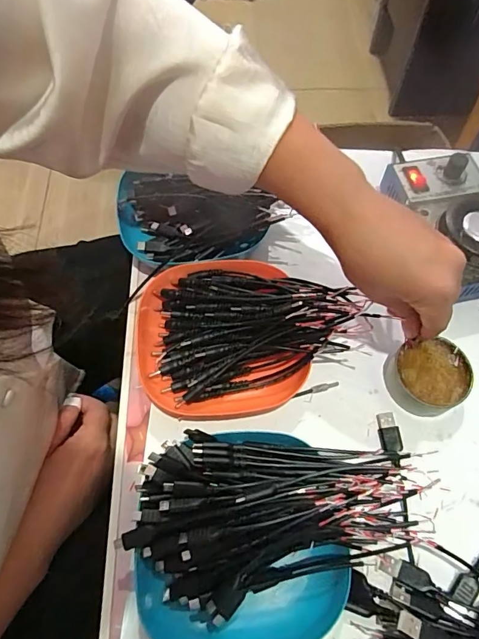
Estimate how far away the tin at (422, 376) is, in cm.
35.9
